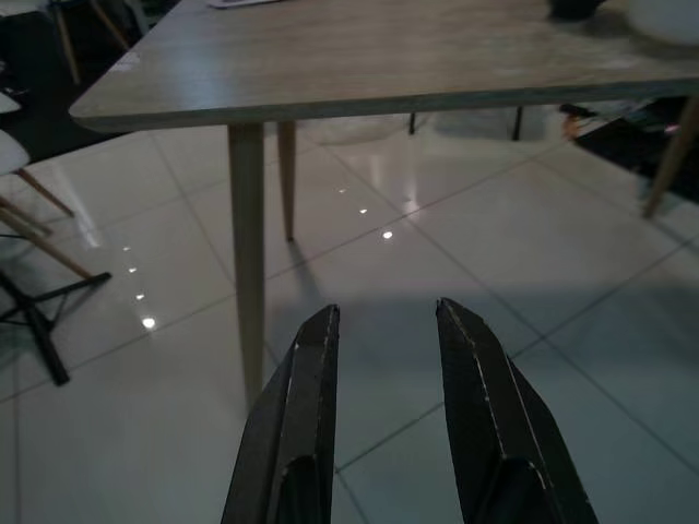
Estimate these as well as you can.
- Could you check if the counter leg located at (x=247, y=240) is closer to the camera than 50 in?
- Yes
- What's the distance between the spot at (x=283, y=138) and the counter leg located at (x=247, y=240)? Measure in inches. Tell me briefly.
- About 16.7 in.
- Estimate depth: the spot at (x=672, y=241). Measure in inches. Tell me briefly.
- Maybe 47.4 in.
